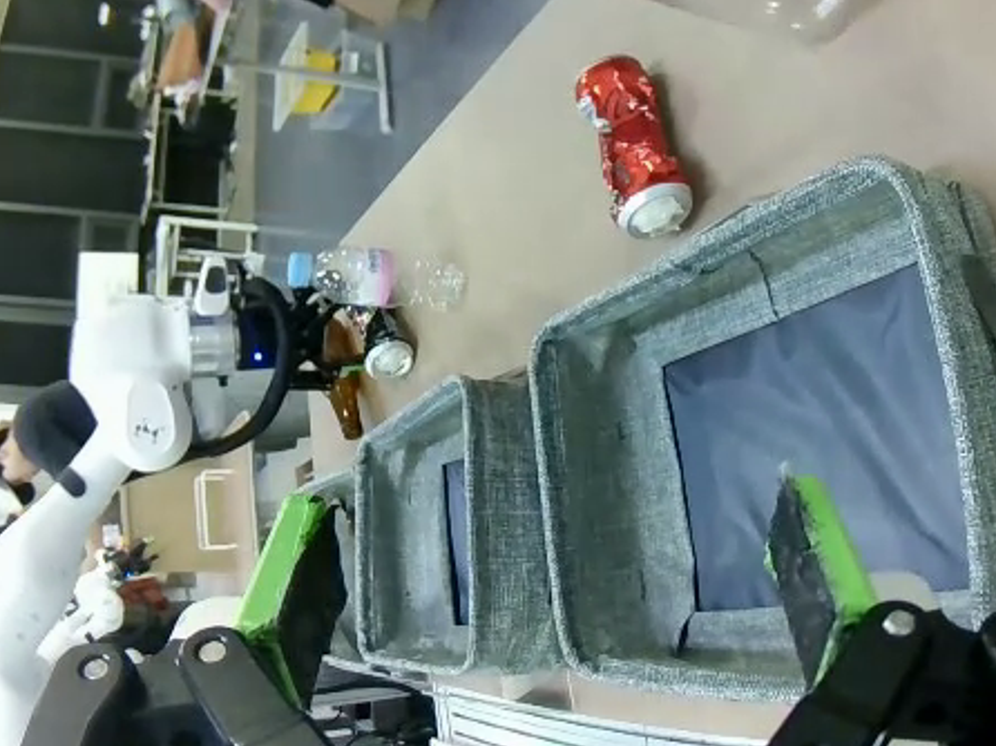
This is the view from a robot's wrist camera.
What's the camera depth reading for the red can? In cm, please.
52.1 cm.

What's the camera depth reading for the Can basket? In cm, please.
39.3 cm.

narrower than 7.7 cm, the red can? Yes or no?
Yes.

